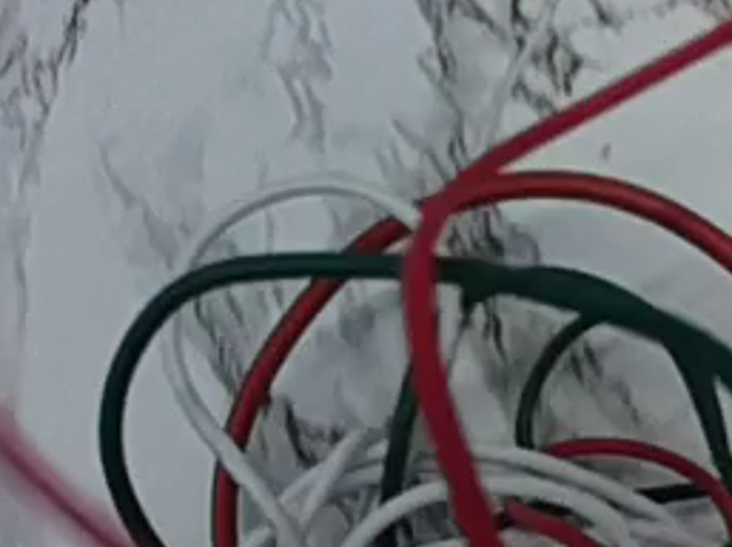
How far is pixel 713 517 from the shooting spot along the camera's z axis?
10.5 cm

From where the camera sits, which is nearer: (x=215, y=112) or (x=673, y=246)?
(x=673, y=246)

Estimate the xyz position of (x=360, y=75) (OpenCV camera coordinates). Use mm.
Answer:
(-1, -30, 148)

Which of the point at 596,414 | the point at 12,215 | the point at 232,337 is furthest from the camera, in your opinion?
the point at 12,215

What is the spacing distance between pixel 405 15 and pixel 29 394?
82 millimetres

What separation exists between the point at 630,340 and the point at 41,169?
0.102 m

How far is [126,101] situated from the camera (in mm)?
161

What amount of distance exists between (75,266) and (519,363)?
72 millimetres

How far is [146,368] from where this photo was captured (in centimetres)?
13.9

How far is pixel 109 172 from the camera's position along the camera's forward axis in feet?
0.513

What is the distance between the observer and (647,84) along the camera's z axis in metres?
0.133

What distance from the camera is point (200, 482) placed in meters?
0.129

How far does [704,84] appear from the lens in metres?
0.130

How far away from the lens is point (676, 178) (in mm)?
126

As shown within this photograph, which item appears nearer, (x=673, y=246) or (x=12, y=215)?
(x=673, y=246)

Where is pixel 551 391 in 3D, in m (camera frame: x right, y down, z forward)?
(0.023, 0.015, 0.119)

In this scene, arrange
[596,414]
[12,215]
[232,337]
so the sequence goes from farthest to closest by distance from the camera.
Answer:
1. [12,215]
2. [232,337]
3. [596,414]

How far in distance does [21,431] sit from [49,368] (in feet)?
0.034

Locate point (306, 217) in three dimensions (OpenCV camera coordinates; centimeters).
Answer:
(-0.9, -0.8, 14.1)

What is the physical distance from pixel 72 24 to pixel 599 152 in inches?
4.00

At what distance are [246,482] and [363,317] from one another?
3.0cm

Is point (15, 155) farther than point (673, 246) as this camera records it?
Yes

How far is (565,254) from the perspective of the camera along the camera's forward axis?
0.414ft
